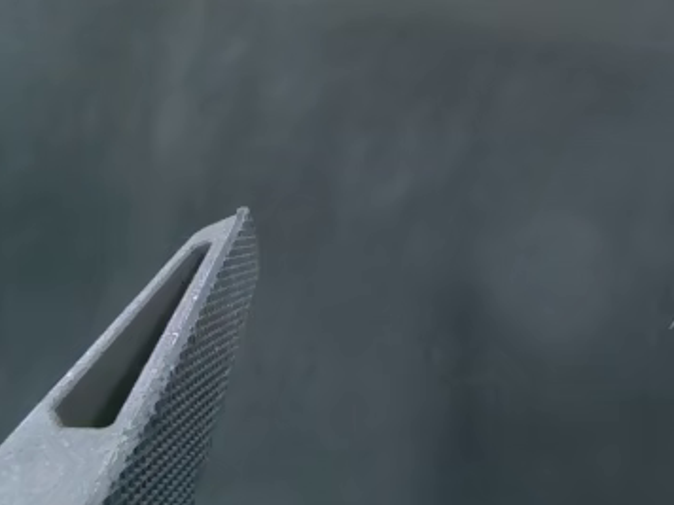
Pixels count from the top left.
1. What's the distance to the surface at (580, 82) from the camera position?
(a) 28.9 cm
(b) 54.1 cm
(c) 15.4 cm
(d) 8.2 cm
a
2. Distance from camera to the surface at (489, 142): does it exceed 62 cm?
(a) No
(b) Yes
a
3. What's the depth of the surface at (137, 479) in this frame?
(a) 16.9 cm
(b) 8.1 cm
b
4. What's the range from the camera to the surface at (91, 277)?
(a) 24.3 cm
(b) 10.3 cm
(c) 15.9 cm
a
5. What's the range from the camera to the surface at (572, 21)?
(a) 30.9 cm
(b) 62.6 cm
a
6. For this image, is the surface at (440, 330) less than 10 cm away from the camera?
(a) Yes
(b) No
b
